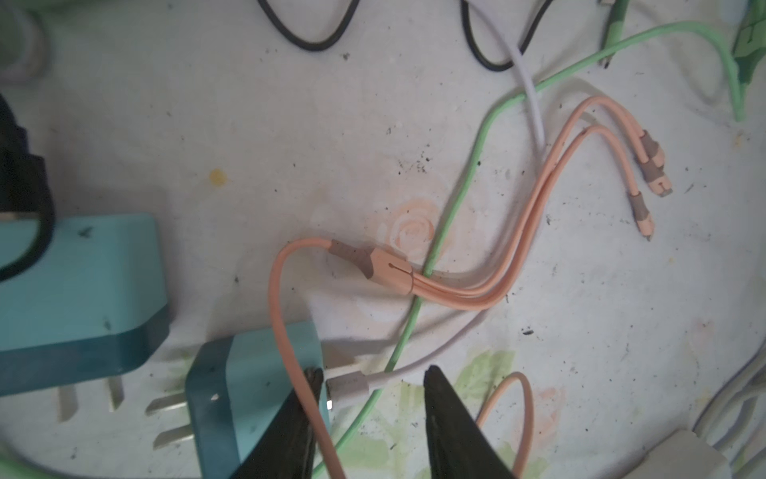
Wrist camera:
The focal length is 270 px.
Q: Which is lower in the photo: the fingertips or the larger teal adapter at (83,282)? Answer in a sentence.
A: In the photo, the fingertips appear lower than the larger teal adapter at (83,282).
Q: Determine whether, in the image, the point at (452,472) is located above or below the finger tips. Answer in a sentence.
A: In the image, the point at (452,472) is below the finger tips.
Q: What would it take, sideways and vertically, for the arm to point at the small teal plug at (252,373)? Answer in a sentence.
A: Move 4.0 cm to the left and 0.6 cm up.
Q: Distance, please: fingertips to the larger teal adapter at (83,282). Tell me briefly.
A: Estimated at 9.0 cm.
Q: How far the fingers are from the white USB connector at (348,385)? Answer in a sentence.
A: Distance is 2.5 cm.
